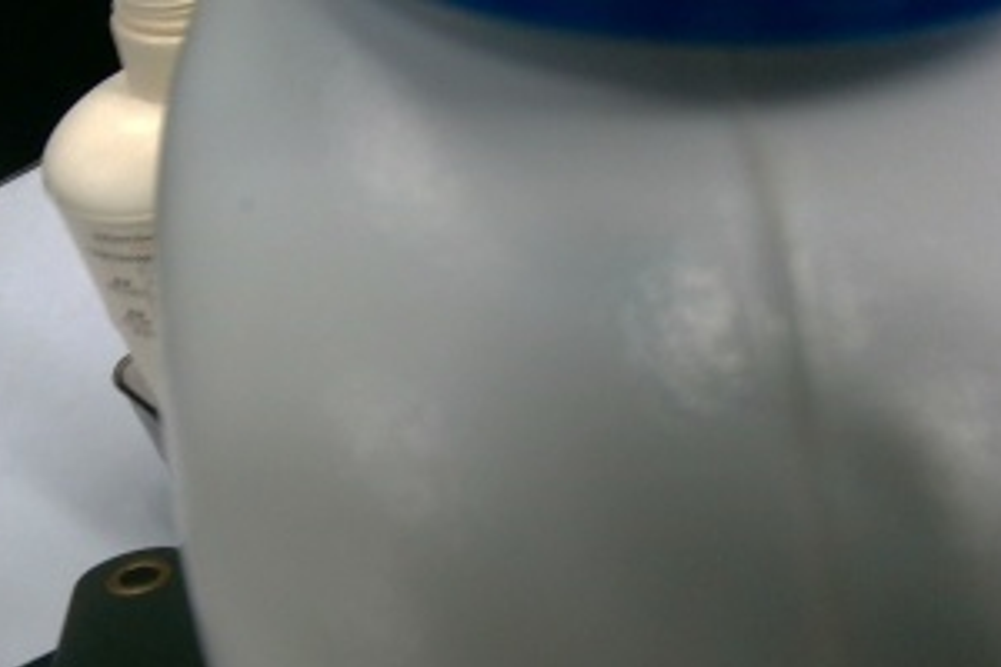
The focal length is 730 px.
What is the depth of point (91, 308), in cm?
40.2
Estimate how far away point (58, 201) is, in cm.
20.1
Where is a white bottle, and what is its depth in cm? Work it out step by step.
Position in the image: (101, 148)
Opposite edges: (49, 186), (155, 195)
Size in the image = sqrt((155 - 49)^2 + (195 - 186)^2) = 106 px
Real size ≈ 2.9 cm
Depth = focal length * real size / size in the image = 730 * 2.9 / 106 = 20.0 cm
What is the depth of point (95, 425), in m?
0.35
